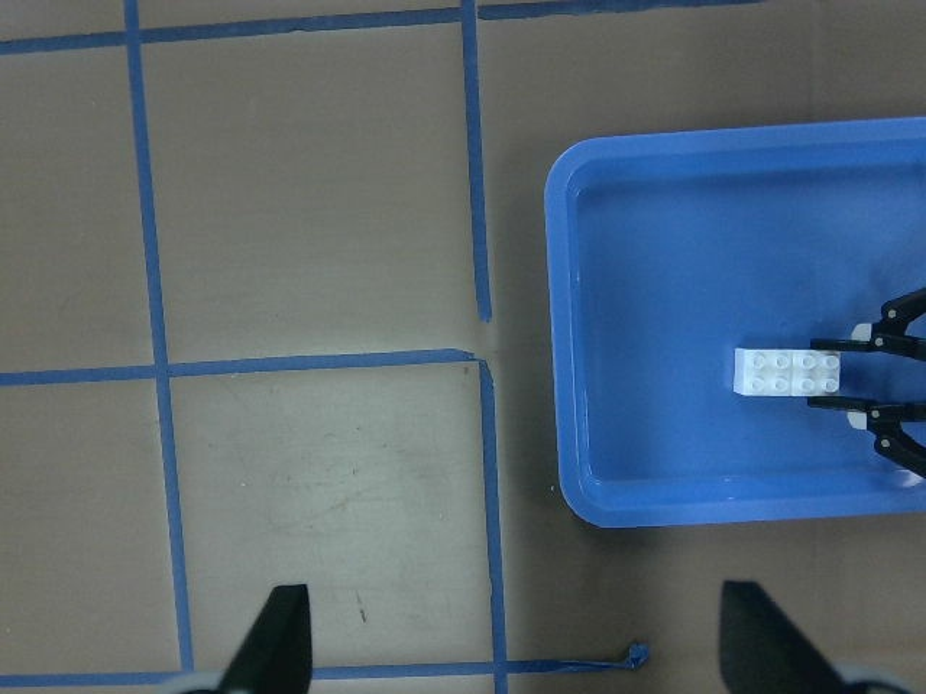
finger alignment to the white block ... 194 millimetres to the right, 7 millimetres up
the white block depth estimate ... 467 millimetres
